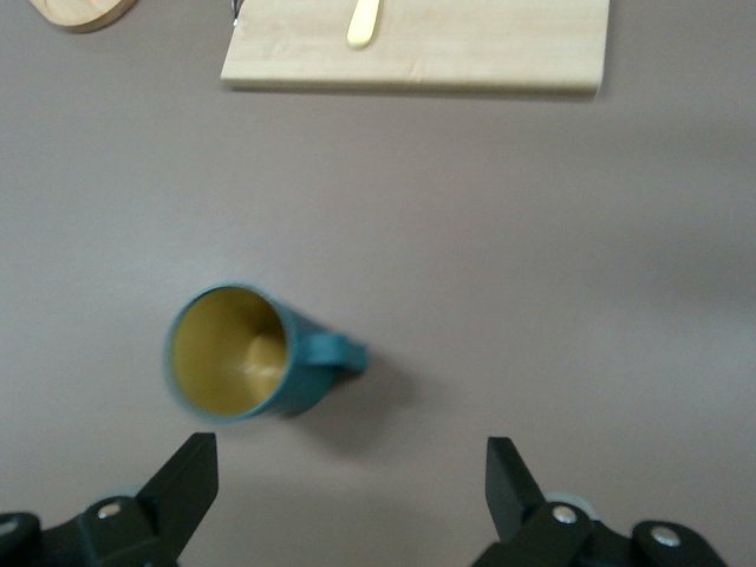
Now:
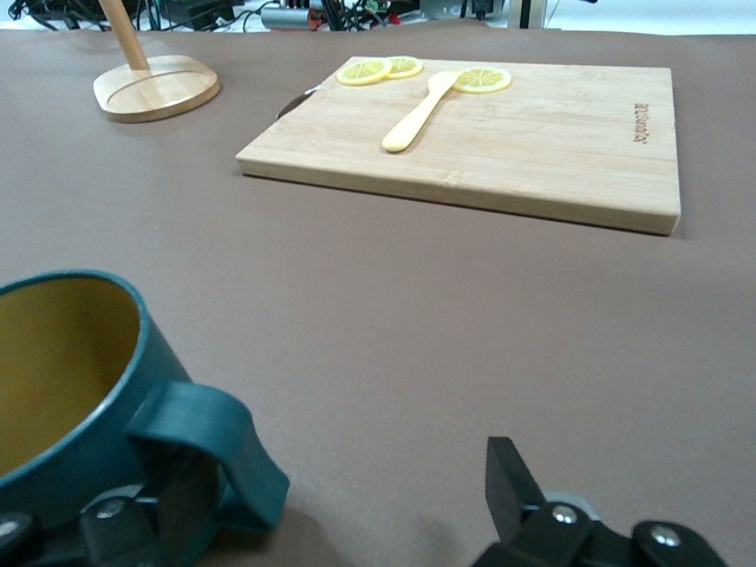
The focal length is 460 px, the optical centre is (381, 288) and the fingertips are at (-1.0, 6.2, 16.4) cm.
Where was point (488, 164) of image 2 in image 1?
[445, 49]
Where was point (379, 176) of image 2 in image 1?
[354, 80]
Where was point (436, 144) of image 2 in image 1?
[396, 27]
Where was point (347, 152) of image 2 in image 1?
[319, 54]
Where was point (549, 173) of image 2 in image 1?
[498, 51]
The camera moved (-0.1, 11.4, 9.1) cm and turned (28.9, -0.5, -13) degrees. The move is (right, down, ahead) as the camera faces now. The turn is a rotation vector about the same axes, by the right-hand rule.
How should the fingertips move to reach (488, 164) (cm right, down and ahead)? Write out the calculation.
Same point in image 1: (445, 49)
Lens distortion: small
With the camera's turn undone = (445, 49) rotated by (-28.9, 0.5, 13) degrees = (464, 316)
Disparity in y = 316 - 164 = 152 px
Pixels from centre = 316 - 288 = 28 px
Depth = (focal length * move down - pixels from centre * move ahead) / disparity = (460 * 11.4 - 28 * 9.1) / 152 = (5244 - 254.8) / 152 = 4989.2 / 152 = 32.8 cm
Right of the camera = (x - centre x) * depth / focal length = (488 - 381) * 32.8 / 460 = 7.6 cm
Down from the camera = (y - centre y) * depth / focal length = (164 - 288) * 32.8 / 460 = -8.8 cm
From the fingertips = (right, down, depth) - fingertips = (7.6, -8.8, 32.8) - (-1.0, 6.2, 16.4) = (8.6, -15.0, 16.4) cm
Between the fingers? no
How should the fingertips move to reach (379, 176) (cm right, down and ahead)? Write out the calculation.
Same point in image 1: (354, 80)
Lens distortion: small
With the camera's turn undone = (354, 80) rotated by (-28.9, 0.5, 13) degrees = (378, 323)
Disparity in y = 323 - 176 = 147 px
Pixels from centre = 323 - 288 = 35 px
Depth = (focal length * move down - pixels from centre * move ahead) / disparity = (460 * 11.4 - 35 * 9.1) / 147 = (5244 - 318.5) / 147 = 4925.5 / 147 = 33.5 cm
Right of the camera = (x - centre x) * depth / focal length = (379 - 381) * 33.5 / 460 = -0.1 cm
Down from the camera = (y - centre y) * depth / focal length = (176 - 288) * 33.5 / 460 = -8.2 cm
From the fingertips = (right, down, depth) - fingertips = (-0.1, -8.2, 33.5) - (-1.0, 6.2, 16.4) = (0.9, -14.4, 17.1) cm
Between the fingers? no
